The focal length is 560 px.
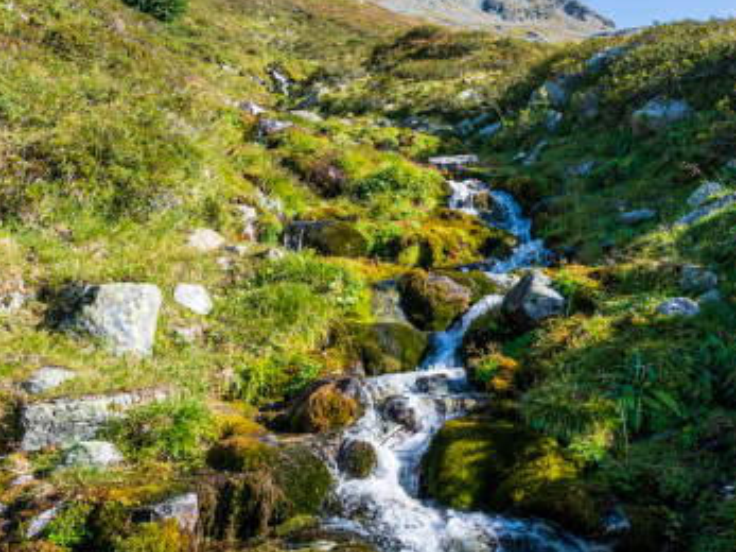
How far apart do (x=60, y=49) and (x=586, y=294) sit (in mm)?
14770

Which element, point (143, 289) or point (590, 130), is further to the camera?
point (590, 130)

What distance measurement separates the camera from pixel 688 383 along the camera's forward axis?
24.0ft

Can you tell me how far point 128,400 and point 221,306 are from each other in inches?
111

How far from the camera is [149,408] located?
788 cm

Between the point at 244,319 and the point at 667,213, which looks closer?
the point at 244,319

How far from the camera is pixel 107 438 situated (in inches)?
299

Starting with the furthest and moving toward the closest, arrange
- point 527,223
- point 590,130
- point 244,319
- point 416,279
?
point 590,130
point 527,223
point 416,279
point 244,319

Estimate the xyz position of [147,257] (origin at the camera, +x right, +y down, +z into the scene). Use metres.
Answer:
(-4.06, -0.40, 10.63)

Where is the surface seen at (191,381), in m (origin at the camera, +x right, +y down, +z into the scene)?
(-2.67, 1.56, 8.96)

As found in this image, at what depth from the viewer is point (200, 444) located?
775cm

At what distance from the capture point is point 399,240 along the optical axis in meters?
14.2

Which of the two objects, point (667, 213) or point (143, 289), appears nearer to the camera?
point (143, 289)

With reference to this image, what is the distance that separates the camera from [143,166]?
39.1ft

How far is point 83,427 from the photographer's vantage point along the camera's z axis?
7.62m

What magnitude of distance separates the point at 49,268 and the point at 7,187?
2135 millimetres

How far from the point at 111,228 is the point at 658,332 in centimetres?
984

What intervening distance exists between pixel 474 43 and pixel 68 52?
98.9 feet

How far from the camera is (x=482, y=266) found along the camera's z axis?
46.8 feet

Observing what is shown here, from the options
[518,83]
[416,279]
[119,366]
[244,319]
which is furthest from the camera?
[518,83]

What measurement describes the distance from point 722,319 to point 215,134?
43.3 ft

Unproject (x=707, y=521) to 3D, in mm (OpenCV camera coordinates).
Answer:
(3473, 2461, 5759)

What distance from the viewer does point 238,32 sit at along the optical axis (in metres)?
43.5
